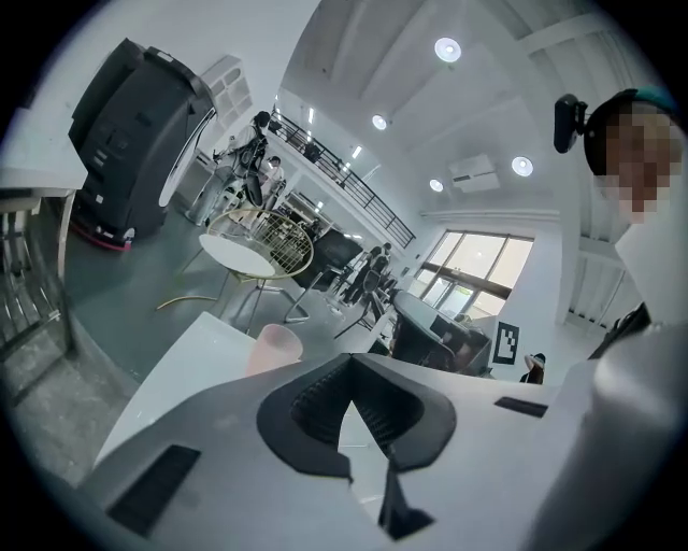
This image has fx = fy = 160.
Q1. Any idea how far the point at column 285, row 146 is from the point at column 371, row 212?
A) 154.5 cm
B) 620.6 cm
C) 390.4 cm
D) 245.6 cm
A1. C)

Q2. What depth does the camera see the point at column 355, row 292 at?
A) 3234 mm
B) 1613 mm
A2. A)

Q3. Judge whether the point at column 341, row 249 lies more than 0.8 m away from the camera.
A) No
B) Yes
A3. B)

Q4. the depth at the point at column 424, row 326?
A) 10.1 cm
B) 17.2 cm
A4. B)

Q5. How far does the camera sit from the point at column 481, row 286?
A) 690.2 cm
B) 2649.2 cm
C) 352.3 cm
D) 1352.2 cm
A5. C)

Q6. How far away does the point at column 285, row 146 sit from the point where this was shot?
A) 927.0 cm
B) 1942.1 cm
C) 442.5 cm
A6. C)

